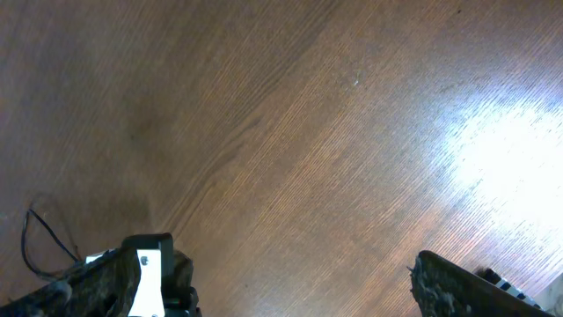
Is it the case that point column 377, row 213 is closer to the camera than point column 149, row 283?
no
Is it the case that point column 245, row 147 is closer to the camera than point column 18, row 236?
yes
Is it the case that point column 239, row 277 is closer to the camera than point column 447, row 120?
no
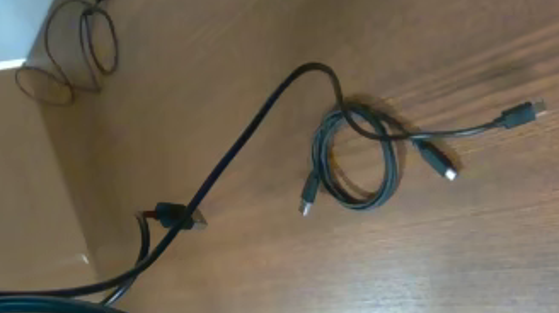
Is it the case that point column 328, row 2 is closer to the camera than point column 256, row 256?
yes
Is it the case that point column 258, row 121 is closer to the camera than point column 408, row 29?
no
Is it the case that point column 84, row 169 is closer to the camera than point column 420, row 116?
no
